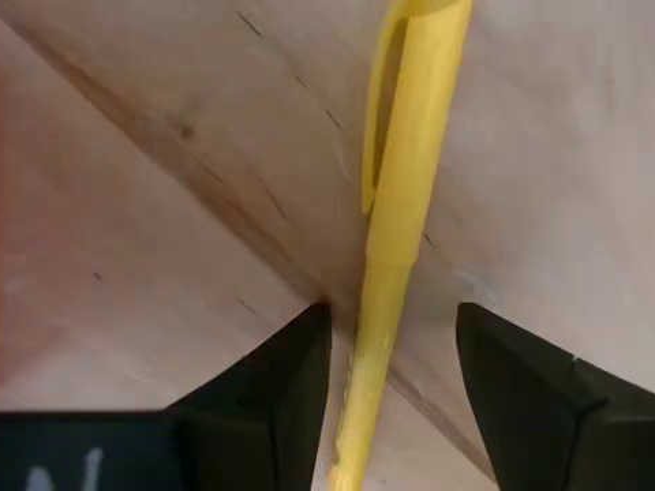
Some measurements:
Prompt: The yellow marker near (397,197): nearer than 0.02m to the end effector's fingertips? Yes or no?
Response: No.

